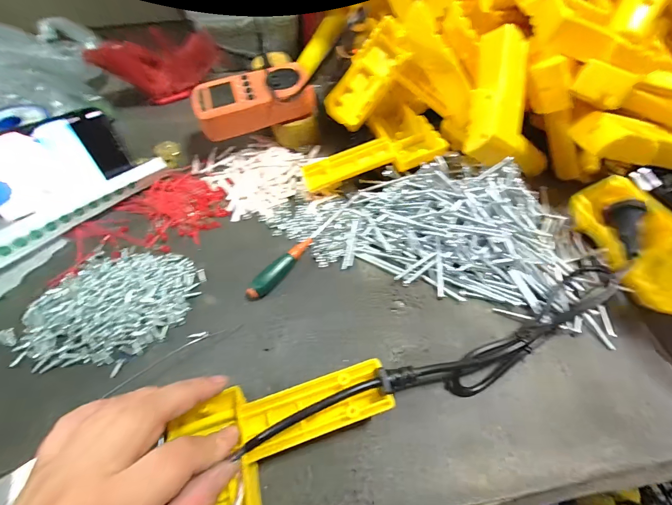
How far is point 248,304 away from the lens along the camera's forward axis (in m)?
0.280

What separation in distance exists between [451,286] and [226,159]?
29.4 centimetres

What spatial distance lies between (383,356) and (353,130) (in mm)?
256

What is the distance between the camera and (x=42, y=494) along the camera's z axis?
14.6cm

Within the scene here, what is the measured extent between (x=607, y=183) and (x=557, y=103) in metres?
0.089

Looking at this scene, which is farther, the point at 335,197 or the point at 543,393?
the point at 335,197

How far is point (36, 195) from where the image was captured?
320 mm

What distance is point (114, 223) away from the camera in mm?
320

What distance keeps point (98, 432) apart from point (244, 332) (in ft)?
0.370

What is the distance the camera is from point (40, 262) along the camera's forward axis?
0.954 feet

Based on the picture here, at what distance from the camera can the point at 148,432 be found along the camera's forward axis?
0.550 feet

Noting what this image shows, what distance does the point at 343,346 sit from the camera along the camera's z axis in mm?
254

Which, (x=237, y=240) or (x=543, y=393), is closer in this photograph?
(x=543, y=393)

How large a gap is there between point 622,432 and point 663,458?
0.024 metres

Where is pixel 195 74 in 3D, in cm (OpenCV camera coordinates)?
(-21.0, -26.6, 47.0)

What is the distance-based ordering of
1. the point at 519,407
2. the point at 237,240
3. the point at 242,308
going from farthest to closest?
the point at 237,240 > the point at 242,308 > the point at 519,407

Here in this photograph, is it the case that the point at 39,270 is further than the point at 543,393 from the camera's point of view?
Yes

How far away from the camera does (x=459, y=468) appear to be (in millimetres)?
213

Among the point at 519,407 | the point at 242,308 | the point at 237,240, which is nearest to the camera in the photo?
the point at 519,407

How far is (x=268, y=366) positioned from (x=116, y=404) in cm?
9.8

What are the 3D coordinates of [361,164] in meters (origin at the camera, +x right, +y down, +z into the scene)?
(0.028, -0.096, 0.340)

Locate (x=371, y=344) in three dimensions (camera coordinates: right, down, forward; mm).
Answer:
(29, 74, 253)

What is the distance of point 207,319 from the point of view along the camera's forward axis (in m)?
0.270
